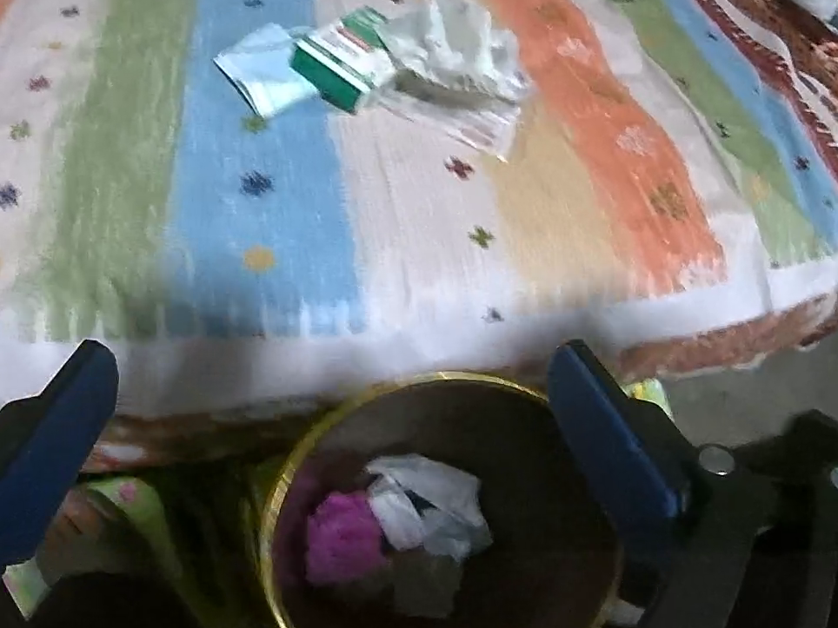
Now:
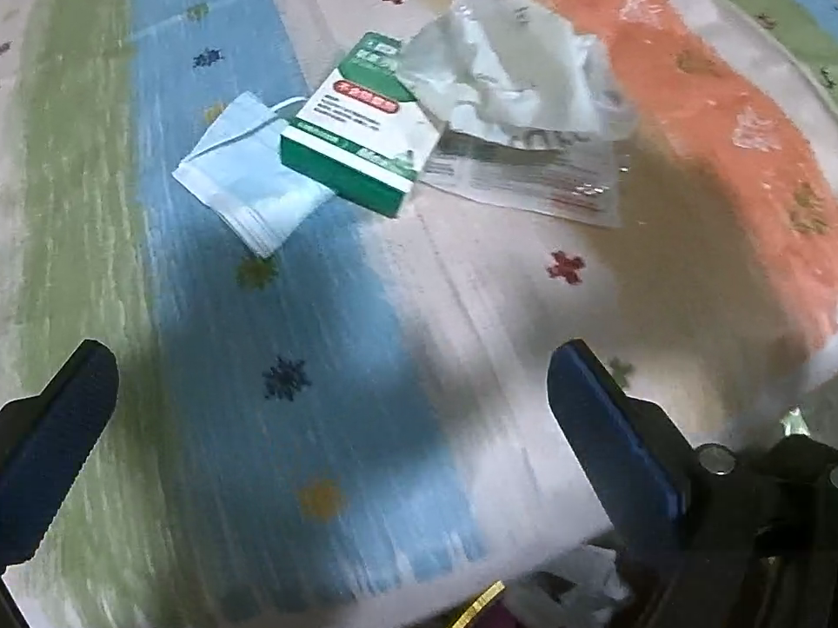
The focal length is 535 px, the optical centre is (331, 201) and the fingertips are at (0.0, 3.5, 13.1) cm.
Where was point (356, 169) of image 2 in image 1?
[336, 73]
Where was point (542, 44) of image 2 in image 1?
[471, 25]
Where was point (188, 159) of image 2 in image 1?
[226, 53]
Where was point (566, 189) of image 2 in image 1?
[472, 127]
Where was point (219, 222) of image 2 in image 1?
[238, 92]
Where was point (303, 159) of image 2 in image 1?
[305, 65]
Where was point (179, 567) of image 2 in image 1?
[146, 282]
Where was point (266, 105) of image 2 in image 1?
[287, 32]
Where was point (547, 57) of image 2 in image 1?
[472, 33]
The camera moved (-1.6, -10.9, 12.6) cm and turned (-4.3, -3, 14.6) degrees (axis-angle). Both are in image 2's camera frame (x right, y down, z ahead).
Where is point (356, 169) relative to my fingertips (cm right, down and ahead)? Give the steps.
Match in image 1: (336, 73)
Lens distortion: small
Without the rotation = (336, 73) rotated by (4.3, 3, -14.6) degrees = (326, 29)
Shift in y = 29 - 169 = -140 px
Pixels from centre = 29 - 201 = -172 px
Depth = (focal length * move down - pixels from centre * move ahead) / shift = (535 * (-10.9) - (-172) * 12.6) / (-140) = (-5831.5 - (-2167.2)) / (-140) = -3664.3 / (-140) = 26.2 cm
Right of the camera = (x - centre x) * depth / focal length = (356 - 331) * 26.2 / 535 = 1.2 cm
Down from the camera = (y - centre y) * depth / focal length = (169 - 201) * 26.2 / 535 = -1.6 cm
From the fingertips = (right, down, depth) - fingertips = (1.2, -1.6, 26.2) - (0.0, 3.5, 13.1) = (1.2, -5.1, 13.1) cm
Would closing now pinch that exact spot? no
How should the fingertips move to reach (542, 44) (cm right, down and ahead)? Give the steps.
Match in image 1: (471, 25)
Lens distortion: too large to triangulate
Depth: about 22.7 cm
Right of the camera: about 9.7 cm
Down from the camera: about -7.3 cm
From the fingertips = (right, down, depth) - fingertips = (9.7, -7.3, 22.7) - (0.0, 3.5, 13.1) = (9.7, -10.8, 9.6) cm
Would closing now pinch that exact spot? no
